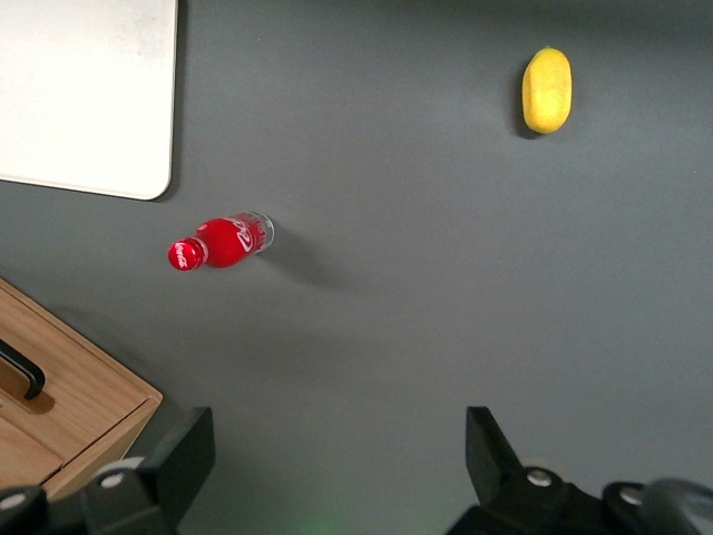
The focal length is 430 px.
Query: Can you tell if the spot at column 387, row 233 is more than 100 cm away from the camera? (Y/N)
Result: N
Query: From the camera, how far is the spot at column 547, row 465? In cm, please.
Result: 57.5 cm
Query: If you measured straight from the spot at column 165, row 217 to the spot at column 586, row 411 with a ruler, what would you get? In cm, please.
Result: 59.9 cm
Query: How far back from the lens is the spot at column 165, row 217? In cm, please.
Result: 54.5 cm
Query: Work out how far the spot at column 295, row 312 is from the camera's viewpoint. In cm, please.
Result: 55.7 cm
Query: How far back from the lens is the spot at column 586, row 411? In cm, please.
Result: 55.6 cm
